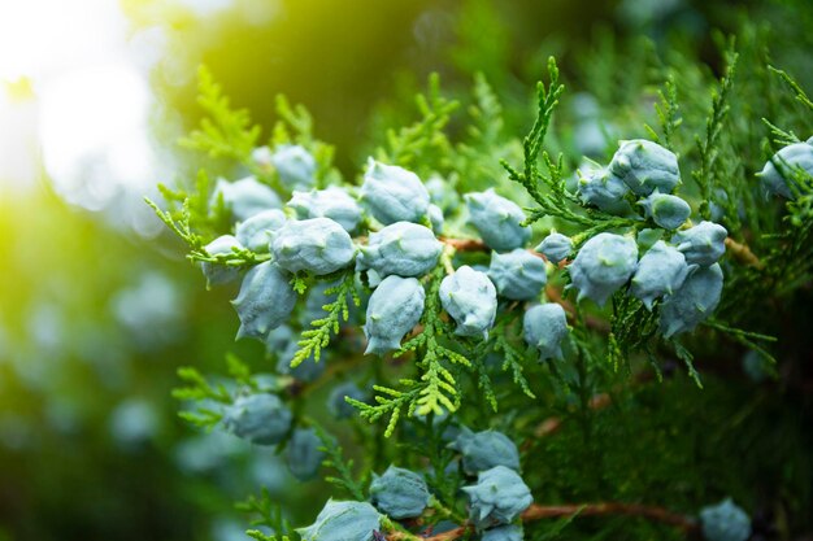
### Can you tell how far the surface at x=246, y=384 is from the camera? (in cm) Format: JSON
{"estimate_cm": 30.2}

### Distance of the frosted blue cone at pixel x=400, y=251 from the lens? (in cm) Format: JSON
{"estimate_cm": 24.2}

### I want the one farther from the camera, the surface at x=643, y=322 or the surface at x=712, y=433. Format: JSON
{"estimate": "surface at x=712, y=433"}

### Work out how far the surface at x=656, y=175 is from the frosted blue cone at pixel x=400, y=251. (in cm) Format: JSON
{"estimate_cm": 5.2}

